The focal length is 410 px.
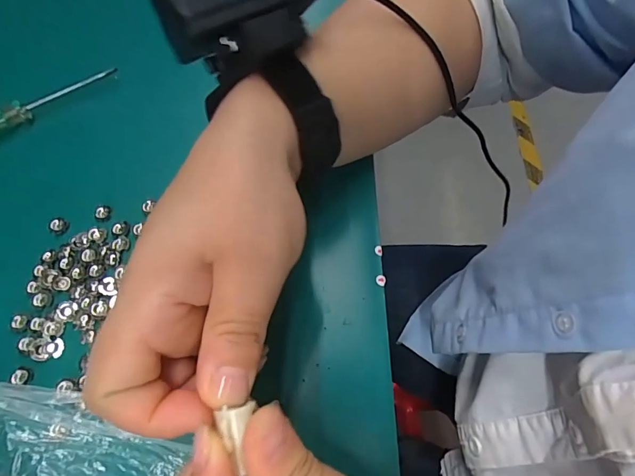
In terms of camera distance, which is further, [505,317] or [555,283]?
[505,317]

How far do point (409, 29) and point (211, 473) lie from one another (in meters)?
0.216

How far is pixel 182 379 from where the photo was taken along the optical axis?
0.511ft

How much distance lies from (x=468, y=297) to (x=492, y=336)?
0.144 feet

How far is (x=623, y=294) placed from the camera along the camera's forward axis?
0.538 feet

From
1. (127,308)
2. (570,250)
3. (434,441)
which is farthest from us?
(434,441)

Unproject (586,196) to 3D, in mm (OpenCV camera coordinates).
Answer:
(120, -18, 183)

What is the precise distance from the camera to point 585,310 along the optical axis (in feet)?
0.587

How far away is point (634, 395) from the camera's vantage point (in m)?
0.158

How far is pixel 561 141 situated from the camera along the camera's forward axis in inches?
11.92

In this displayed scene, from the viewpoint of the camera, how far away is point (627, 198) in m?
0.163

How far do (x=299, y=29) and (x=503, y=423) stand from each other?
0.245 meters

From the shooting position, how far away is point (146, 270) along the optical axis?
0.134m

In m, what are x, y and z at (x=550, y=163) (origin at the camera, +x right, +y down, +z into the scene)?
(0.178, -0.057, 0.313)

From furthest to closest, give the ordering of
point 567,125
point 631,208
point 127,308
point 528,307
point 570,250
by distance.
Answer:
1. point 567,125
2. point 528,307
3. point 570,250
4. point 631,208
5. point 127,308

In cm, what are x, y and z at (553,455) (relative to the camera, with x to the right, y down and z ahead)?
(12.7, 11.7, 22.0)

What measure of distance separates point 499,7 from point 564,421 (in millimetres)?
231

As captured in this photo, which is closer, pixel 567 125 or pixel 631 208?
pixel 631 208

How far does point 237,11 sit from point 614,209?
172 millimetres

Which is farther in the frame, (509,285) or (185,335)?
(509,285)

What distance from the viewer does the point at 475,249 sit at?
1.566 feet

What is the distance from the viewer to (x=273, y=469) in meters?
0.127

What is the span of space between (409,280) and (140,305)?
1.143ft
